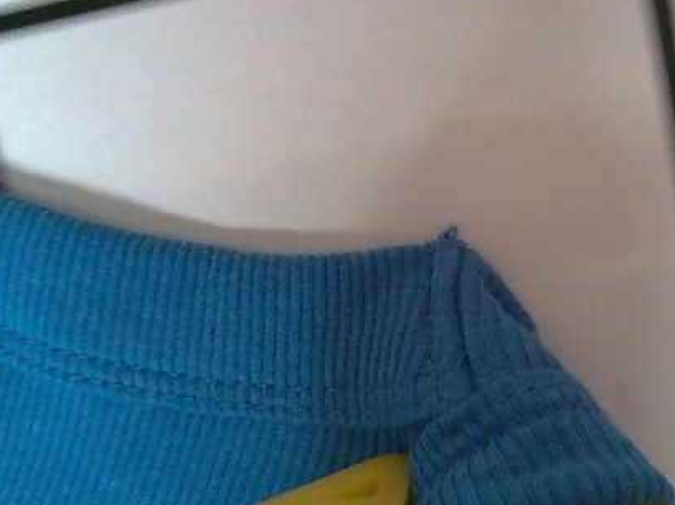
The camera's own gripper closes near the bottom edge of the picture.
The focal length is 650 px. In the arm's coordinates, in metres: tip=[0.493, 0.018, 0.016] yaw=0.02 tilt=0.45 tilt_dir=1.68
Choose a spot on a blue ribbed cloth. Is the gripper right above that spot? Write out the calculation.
Blue ribbed cloth: at (113, 388)
Where the gripper would land: (444, 486)
Offset right in the image ≈ -0.047 m
Offset up in the image ≈ 0.015 m
Image right, in the arm's axes = (cos(yaw), sin(yaw)) = (cos(0.02), sin(0.02)) = (1.000, 0.020)
Image up, in the arm's axes = (-sin(yaw), cos(yaw)) = (-0.020, 1.000)
Move = offset right × image right + offset up × image up = -0.047 × (1.000, 0.020) + 0.015 × (-0.020, 1.000) = (-0.047, 0.014) m
New position = tip + move = (0.493, 0.018) + (-0.047, 0.014) = (0.446, 0.032) m
Length of the move = √((-0.047)² + 0.014²) = 0.049 m
Lined up (within 0.02 m)? 0.049 ≥ 0.02, so no
